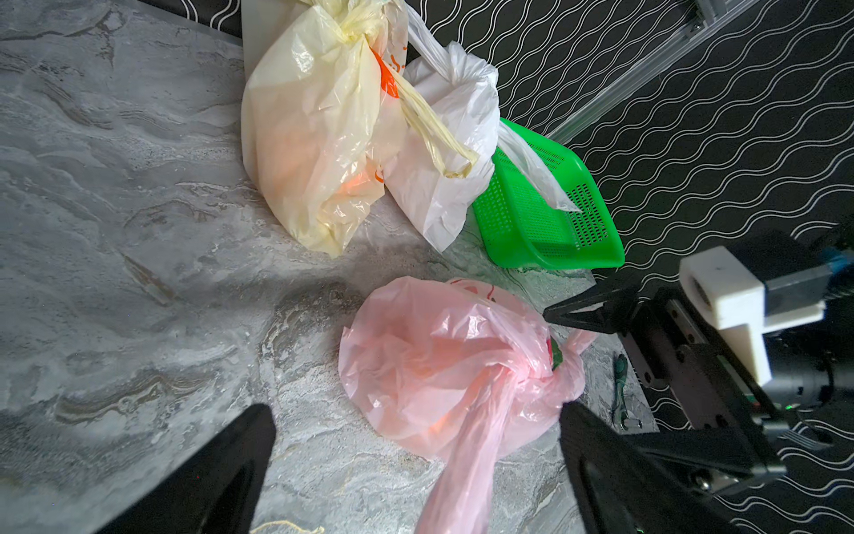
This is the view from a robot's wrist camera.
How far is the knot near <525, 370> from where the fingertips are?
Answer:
roughly 14 cm
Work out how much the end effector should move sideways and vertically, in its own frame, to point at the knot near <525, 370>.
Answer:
right by 8 cm, down by 8 cm
